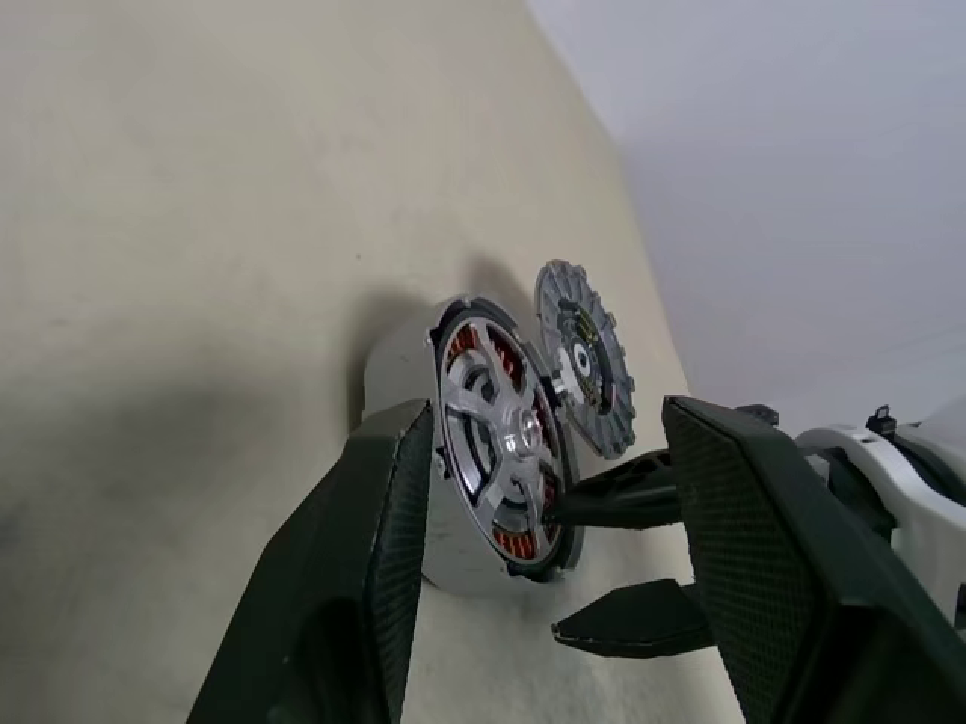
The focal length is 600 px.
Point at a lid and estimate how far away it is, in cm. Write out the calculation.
Location: (595, 385)
Edge pixels: (557, 261), (617, 456)
Size in the image = sqrt((617 - 557)**2 + (456 - 261)**2) = 204 px
Actual size ~ 8.7 cm
Depth = focal length * actual size / size in the image = 600 * 8.7 / 204 = 25.6 cm
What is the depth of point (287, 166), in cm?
16.6
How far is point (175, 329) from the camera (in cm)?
11.8
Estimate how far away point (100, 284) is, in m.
0.11
